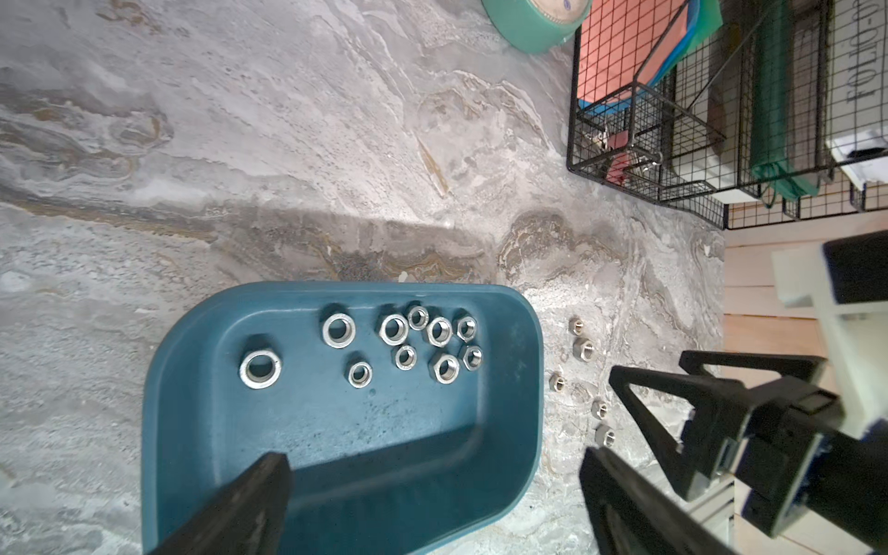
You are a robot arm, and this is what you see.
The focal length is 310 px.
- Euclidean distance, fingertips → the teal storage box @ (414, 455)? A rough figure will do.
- The distance from the fingertips to the teal storage box @ (414, 455) is 19 cm.
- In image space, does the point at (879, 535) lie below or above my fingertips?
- The point at (879, 535) appears below the fingertips in the camera image.
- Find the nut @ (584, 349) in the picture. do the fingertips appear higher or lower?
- In the picture, the fingertips appear lower than the nut @ (584, 349).
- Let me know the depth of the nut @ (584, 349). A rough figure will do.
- From the viewpoint of this photo, the nut @ (584, 349) is 36 cm away.
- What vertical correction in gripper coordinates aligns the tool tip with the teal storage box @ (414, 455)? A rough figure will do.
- The TCP, moving up or down in the gripper frame to center on the teal storage box @ (414, 455), needs to go 15 cm down.
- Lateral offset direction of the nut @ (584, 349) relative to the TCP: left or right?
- Horizontally, the nut @ (584, 349) is offset from the gripper to the right.
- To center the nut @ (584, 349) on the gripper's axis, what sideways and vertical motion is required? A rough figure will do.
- In the end effector's frame, pointing the fingers straight at the nut @ (584, 349) calls for a shift of 17 cm right and 14 cm down.
